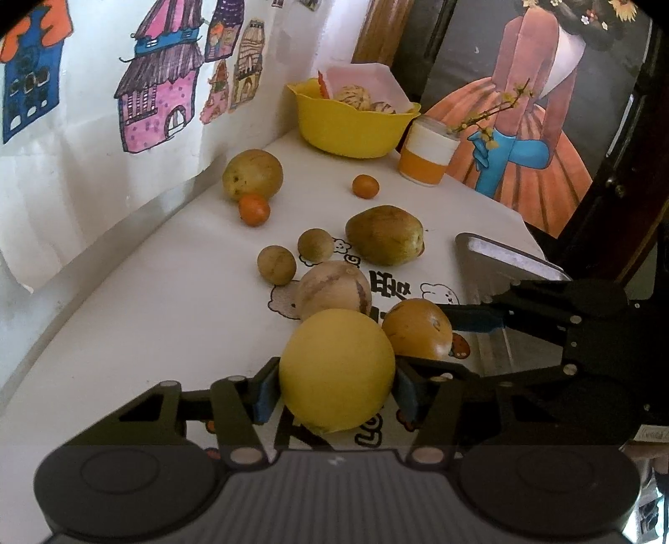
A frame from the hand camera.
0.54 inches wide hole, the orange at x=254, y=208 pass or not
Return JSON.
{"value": false}
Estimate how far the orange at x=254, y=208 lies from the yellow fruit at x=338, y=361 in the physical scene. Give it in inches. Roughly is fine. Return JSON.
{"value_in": 7}
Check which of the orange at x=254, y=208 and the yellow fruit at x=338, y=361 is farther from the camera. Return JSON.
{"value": "orange"}
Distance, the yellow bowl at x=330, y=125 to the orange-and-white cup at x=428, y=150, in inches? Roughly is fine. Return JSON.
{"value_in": 6}
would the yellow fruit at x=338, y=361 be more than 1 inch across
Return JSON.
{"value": true}
